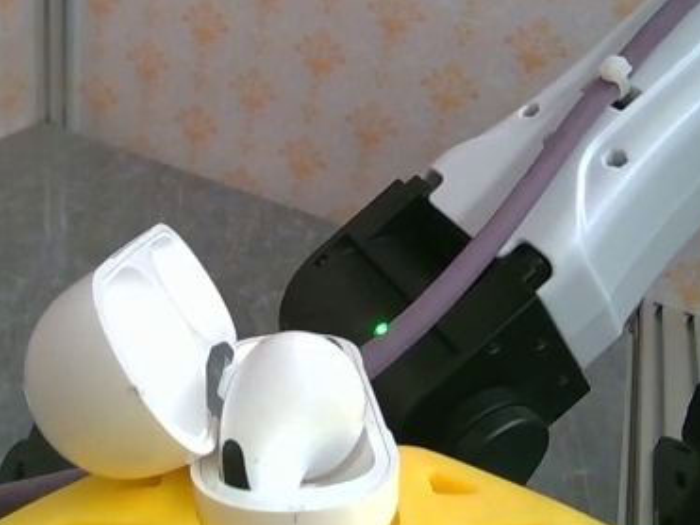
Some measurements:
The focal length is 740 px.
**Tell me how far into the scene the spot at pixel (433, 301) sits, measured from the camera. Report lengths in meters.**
0.196 meters

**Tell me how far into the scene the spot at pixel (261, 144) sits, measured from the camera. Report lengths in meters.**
0.851 meters

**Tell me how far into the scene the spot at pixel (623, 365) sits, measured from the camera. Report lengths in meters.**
0.677 meters

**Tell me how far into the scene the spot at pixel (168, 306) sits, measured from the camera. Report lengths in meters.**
0.082 meters

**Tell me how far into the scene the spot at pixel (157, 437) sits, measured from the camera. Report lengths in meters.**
0.067 meters

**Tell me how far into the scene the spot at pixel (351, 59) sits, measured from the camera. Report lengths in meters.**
0.770 meters

